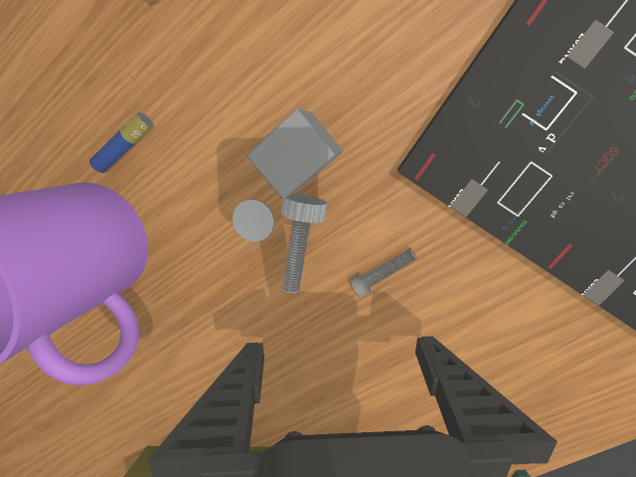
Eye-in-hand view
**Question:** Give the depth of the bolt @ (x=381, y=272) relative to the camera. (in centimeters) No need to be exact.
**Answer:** 21

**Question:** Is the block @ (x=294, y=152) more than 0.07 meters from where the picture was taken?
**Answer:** Yes.

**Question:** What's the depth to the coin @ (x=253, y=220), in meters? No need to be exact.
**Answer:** 0.22

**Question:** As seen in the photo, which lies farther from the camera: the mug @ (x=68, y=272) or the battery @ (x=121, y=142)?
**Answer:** battery

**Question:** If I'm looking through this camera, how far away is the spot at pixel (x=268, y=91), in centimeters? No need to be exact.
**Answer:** 21

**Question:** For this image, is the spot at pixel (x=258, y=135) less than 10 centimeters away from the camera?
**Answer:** No.

